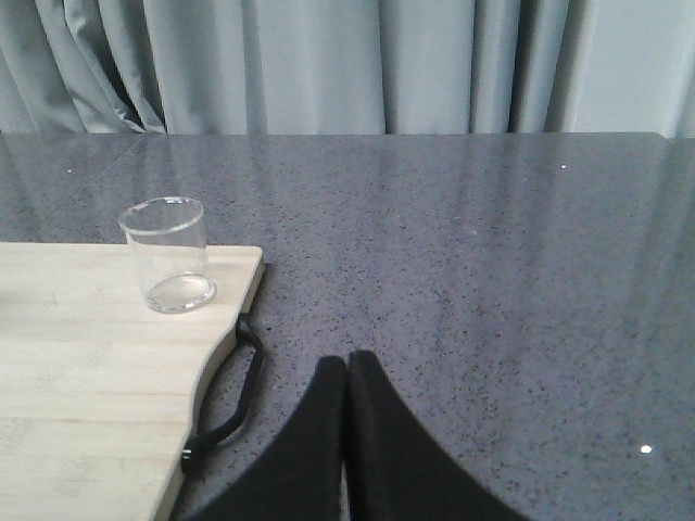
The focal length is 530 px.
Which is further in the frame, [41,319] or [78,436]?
[41,319]

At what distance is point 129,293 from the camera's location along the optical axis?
0.354m

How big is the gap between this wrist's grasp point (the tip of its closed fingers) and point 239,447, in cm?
17.1

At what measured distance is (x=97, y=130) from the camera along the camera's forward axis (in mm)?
723

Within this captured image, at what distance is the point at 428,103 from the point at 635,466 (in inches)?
20.73

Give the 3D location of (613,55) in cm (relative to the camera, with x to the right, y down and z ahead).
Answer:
(31.7, -23.4, 65.1)

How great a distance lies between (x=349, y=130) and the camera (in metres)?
0.707

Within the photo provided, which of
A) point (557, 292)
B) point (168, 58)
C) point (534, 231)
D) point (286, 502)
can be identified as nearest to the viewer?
point (286, 502)

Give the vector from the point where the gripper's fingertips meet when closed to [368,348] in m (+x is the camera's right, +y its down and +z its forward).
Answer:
(0.010, 0.030, 0.211)

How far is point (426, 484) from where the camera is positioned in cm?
6.9

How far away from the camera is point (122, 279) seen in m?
0.370

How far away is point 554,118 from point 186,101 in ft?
1.593

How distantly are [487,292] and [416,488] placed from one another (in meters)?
0.326

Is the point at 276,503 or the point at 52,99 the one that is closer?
the point at 276,503

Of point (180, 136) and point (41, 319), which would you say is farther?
point (180, 136)

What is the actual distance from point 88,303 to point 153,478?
0.157 metres

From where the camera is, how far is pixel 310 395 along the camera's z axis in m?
0.094

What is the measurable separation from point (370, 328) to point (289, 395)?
2.98 inches

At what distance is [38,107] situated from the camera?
0.698 m

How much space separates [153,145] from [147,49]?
0.387ft

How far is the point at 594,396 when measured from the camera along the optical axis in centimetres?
29.2

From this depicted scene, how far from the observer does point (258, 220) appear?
48.8cm

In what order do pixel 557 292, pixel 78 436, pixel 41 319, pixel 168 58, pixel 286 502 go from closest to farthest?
pixel 286 502 → pixel 78 436 → pixel 41 319 → pixel 557 292 → pixel 168 58

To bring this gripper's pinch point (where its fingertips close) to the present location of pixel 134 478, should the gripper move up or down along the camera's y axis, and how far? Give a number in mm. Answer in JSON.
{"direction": "down", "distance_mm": 66}

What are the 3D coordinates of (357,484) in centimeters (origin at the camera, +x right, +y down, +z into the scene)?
(0.1, 3.7, 8.3)

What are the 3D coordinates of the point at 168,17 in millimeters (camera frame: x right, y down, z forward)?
(-218, -275, 639)

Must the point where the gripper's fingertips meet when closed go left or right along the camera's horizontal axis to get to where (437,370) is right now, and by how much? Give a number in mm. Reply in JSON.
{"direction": "right", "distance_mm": 49}
